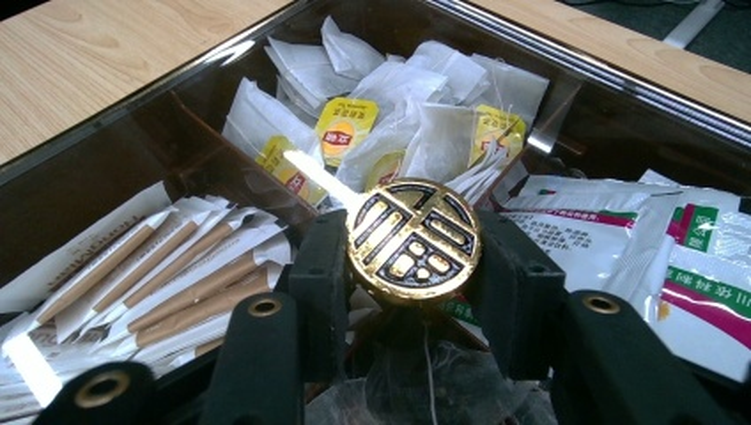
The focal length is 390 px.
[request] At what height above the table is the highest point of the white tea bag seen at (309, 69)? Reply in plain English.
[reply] It reaches 53 mm.
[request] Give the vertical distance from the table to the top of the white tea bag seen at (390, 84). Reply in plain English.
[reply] Its top is 56 mm up.
